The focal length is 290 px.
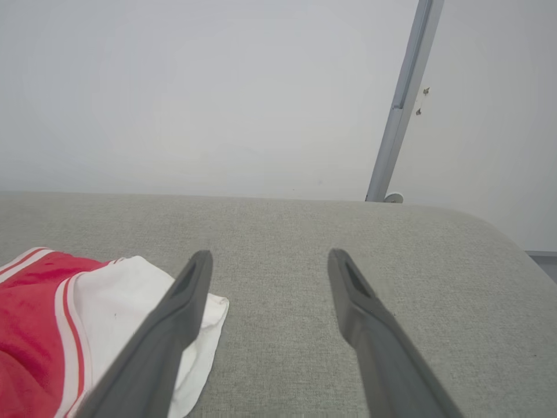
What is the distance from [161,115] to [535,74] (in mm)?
718

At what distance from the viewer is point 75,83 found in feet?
1.472

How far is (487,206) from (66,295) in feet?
2.865

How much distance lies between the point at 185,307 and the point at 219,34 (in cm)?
46.4

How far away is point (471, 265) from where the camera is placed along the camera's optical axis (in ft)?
1.094

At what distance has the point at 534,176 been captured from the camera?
2.286ft

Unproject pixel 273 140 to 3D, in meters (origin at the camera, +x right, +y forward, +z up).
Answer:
(-0.010, 0.537, 0.128)

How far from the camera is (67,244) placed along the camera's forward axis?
11.66 inches

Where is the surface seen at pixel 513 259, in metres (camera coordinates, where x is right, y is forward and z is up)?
(0.286, 0.356, -0.061)

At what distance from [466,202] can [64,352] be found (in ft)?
2.711

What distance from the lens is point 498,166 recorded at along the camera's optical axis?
675mm

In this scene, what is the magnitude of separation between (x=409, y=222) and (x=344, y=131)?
220 millimetres

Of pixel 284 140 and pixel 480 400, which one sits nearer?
pixel 480 400

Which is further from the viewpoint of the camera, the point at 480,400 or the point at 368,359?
the point at 480,400

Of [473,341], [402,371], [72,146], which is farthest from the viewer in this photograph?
[72,146]

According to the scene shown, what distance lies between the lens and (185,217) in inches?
14.00

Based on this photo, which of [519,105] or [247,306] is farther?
[519,105]

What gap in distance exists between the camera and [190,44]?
1.428 feet

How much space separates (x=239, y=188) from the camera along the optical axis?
1.929 ft

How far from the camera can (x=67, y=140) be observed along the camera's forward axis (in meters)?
0.500

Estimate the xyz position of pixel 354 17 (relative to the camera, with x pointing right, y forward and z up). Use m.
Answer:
(0.115, 0.435, 0.292)

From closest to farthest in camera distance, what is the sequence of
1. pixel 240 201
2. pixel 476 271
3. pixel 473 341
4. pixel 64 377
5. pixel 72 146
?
pixel 64 377, pixel 473 341, pixel 476 271, pixel 240 201, pixel 72 146

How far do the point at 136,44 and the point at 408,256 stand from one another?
1.609 feet
